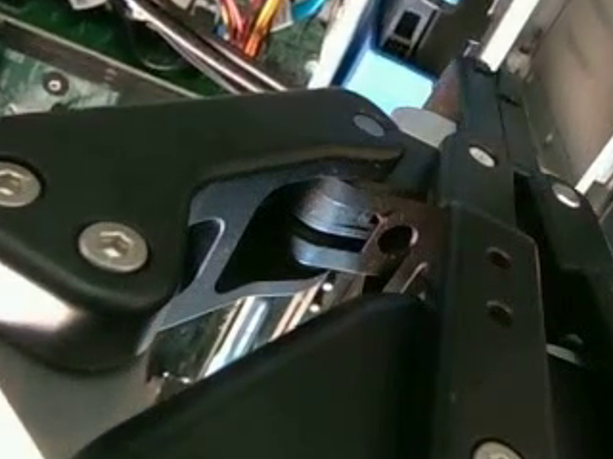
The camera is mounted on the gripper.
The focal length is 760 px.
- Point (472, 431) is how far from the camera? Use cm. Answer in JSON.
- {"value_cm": 6.7}
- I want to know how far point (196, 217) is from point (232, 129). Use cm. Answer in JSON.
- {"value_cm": 1.4}
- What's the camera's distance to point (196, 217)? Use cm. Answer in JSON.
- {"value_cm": 9.5}
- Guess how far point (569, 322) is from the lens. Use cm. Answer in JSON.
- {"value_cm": 10.1}
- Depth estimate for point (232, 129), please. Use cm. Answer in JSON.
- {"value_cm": 10.1}
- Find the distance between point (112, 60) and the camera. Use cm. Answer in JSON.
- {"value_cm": 32.3}
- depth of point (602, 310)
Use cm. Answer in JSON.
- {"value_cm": 9.3}
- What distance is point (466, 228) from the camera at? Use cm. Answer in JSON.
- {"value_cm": 9.5}
